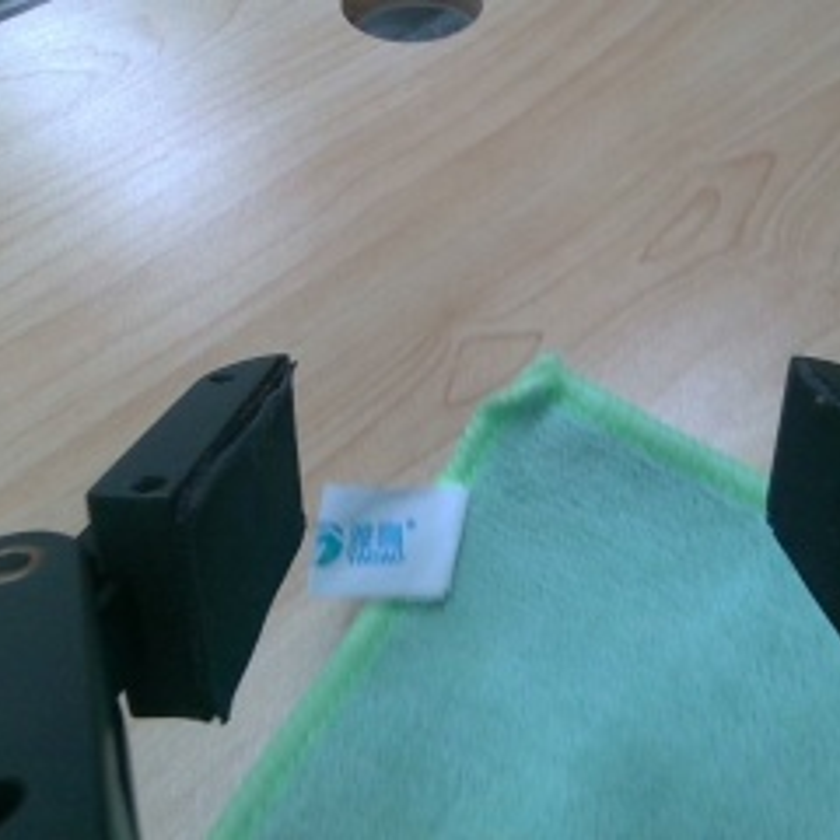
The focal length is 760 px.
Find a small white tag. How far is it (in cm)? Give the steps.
Position in the image: (390, 533)
Opposite edges: (388, 595), (391, 490)
Apparent span = sqrt((391 - 388)^2 + (595 - 490)^2) = 105 px
Physical span ≈ 2.3 cm
Distance = focal length * physical span / apparent span = 760 * 2.3 / 105 = 16.6 cm
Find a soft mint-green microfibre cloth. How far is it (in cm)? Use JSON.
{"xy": [631, 694], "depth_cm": 14.7}
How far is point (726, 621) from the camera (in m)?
0.154
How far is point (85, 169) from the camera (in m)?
0.217
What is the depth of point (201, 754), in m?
0.141
